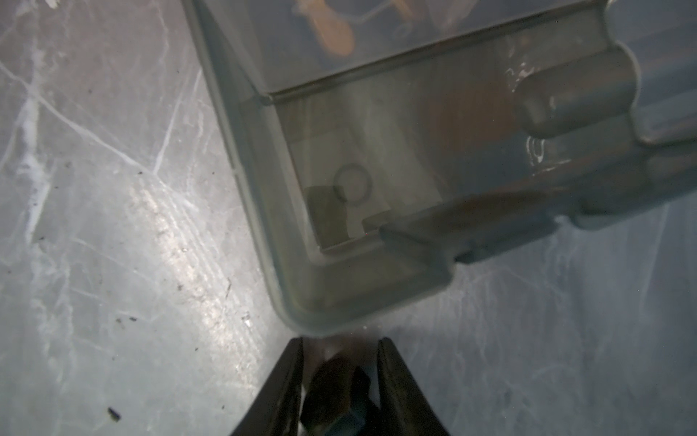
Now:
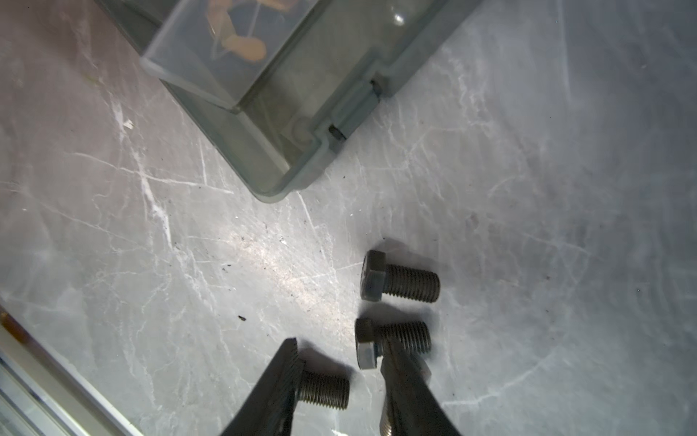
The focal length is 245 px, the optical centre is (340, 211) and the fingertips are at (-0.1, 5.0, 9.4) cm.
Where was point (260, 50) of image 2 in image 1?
[345, 45]
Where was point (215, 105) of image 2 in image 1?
[247, 78]
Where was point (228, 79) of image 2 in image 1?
[276, 52]
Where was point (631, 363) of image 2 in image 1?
out of view
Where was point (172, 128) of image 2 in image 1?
[136, 55]
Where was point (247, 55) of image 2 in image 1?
[326, 40]
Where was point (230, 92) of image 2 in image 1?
[270, 70]
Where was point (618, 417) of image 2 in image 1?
out of view
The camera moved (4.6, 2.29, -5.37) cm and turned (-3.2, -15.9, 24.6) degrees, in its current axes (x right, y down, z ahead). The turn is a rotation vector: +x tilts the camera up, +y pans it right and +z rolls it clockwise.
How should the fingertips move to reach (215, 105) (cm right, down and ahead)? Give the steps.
Match in image 1: (247, 78)
Lens distortion: small
Corrected for the turn = (247, 78) rotated by (3.2, 15.9, -24.6) degrees = (270, 107)
Parallax in x = 270 - 215 = 55 px
Pixels from centre = 270 - 340 = -70 px
Depth = (focal length * move right - pixels from centre * move ahead) / parallax = (245 * 4.6 - (-70) * (-5.37)) / 55 = (1127 - 375.9) / 55 = 751.1 / 55 = 13.7 cm
Right of the camera ≈ -7.0 cm
Down from the camera ≈ -5.5 cm
From the fingertips = (right, down, depth) - fingertips = (-7.0, -5.5, 13.7) - (-0.1, 5.0, 9.4) = (-6.9, -10.5, 4.3) cm
If I closed now, would that point be between the fingertips? no
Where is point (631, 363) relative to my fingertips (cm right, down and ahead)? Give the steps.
Match in image 1: out of view, so can't triangulate
Estimated depth ≈ 12.5 cm
Right of the camera ≈ 14.9 cm
Down from the camera ≈ 7.3 cm
From the fingertips = (right, down, depth) - fingertips = (14.9, 7.3, 12.5) - (-0.1, 5.0, 9.4) = (15.0, 2.3, 3.1) cm
If I closed now, would that point be between the fingertips? no
